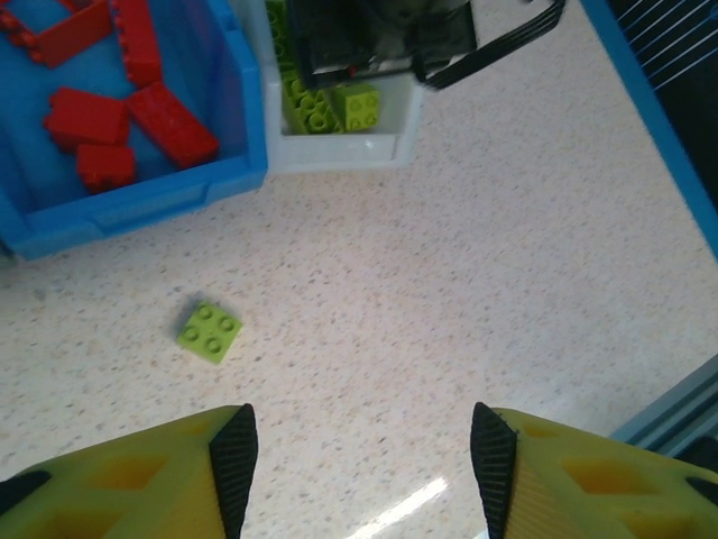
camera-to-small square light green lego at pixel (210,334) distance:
29 cm
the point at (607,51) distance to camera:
57 cm
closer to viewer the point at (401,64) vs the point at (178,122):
the point at (401,64)
